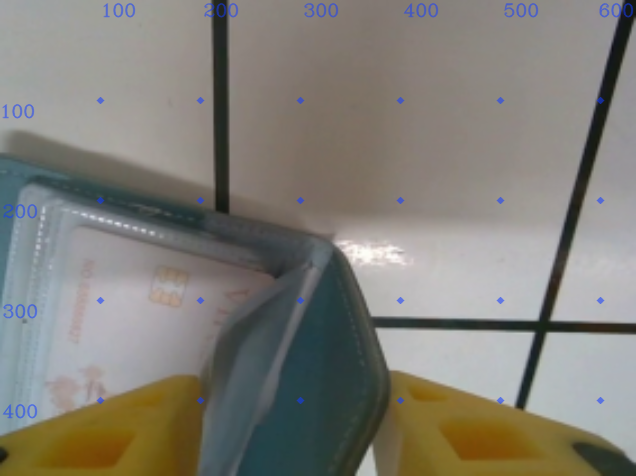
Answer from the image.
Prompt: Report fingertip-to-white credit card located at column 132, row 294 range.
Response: 5.5 centimeters

